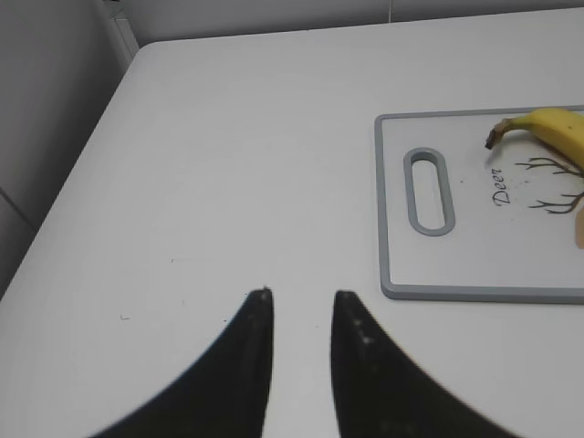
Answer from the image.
Input: How deep is the banana relative to the fingertips, in the gripper's pointing direction?
Output: Counting only the direction the gripper points, the banana is ahead of the jaw tips by 32 centimetres.
Input: Under 62 centimetres from my fingertips to the grey handle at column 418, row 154? Reply YES or NO.
Output: YES.
Input: What's the lateral misalignment of the banana relative to the jaws?
Output: To be in line with the banana, the fingertips should slide 24 centimetres right.
